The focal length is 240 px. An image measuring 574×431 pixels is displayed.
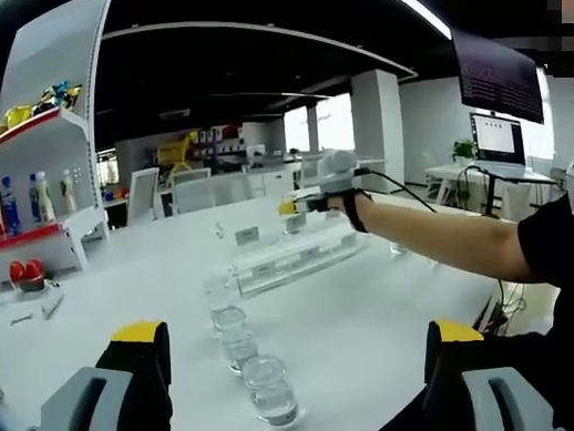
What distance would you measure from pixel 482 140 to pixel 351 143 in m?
4.548

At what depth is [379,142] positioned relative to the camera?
13.656 ft

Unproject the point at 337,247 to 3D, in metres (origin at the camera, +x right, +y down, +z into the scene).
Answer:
(0.117, 0.075, 0.535)

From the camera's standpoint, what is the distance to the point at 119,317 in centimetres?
34.9

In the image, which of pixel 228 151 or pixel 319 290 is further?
pixel 228 151

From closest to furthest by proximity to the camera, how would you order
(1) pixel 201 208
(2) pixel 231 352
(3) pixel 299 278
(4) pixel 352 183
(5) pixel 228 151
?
(2) pixel 231 352, (4) pixel 352 183, (3) pixel 299 278, (1) pixel 201 208, (5) pixel 228 151

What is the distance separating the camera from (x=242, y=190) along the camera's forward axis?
135.8cm

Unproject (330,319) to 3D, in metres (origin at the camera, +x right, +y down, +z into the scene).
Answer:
(0.068, 0.166, 0.344)

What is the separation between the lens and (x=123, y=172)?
4489 mm

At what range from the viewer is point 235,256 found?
470 millimetres

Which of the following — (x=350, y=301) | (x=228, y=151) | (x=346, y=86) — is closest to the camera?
(x=350, y=301)

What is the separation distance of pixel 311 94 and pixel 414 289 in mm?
5625

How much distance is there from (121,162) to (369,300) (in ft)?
19.324

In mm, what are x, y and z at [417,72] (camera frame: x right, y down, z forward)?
(2827, -3142, 3876)

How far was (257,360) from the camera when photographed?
0.589ft

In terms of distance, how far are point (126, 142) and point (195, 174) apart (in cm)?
377.5

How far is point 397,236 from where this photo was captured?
356 mm

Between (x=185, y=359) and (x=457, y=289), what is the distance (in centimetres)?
47.8

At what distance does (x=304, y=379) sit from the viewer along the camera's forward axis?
0.779 ft

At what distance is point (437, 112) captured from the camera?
4.024 m

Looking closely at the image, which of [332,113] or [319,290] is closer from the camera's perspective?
[319,290]

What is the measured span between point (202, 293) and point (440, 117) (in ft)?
18.007
